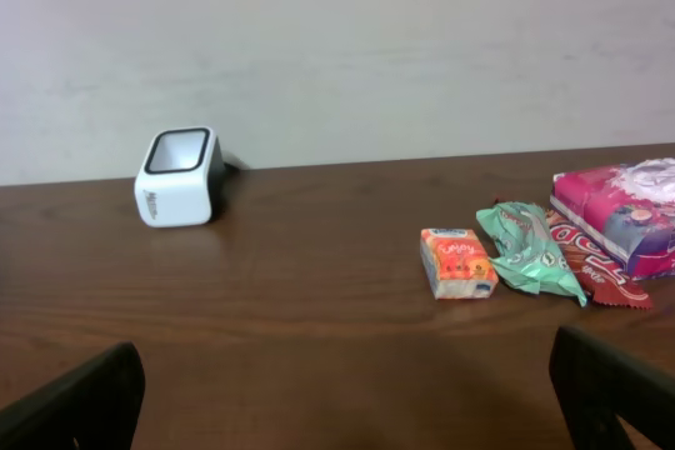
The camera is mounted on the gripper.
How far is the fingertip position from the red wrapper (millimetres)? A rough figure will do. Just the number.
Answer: 315
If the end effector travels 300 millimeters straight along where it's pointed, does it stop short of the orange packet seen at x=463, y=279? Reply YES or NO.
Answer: NO
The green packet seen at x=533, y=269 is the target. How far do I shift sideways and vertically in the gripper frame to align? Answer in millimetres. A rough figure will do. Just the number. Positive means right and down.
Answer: 160, 101
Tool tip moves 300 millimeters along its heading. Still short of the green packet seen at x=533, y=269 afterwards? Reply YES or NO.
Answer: NO
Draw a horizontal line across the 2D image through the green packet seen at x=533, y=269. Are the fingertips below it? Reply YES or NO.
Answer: YES
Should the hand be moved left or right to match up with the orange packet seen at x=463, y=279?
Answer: right
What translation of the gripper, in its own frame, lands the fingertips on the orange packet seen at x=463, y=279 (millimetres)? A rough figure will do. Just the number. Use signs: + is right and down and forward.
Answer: 104, 111, 216
